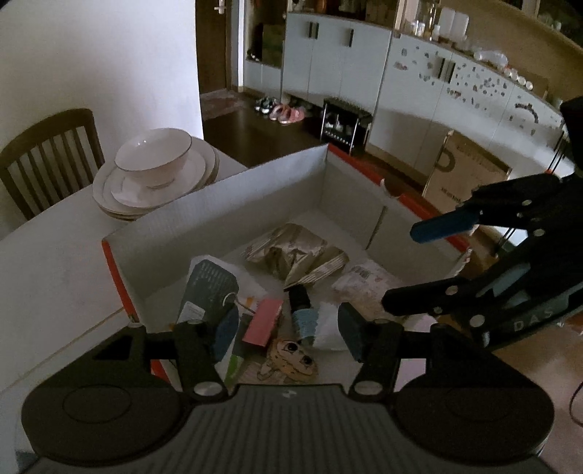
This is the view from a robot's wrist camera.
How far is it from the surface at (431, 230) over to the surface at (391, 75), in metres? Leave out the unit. 1.817
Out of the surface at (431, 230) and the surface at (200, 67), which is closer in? surface at (431, 230)
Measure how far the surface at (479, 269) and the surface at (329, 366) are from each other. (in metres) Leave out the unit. 1.559
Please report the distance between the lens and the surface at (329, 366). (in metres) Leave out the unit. 0.253
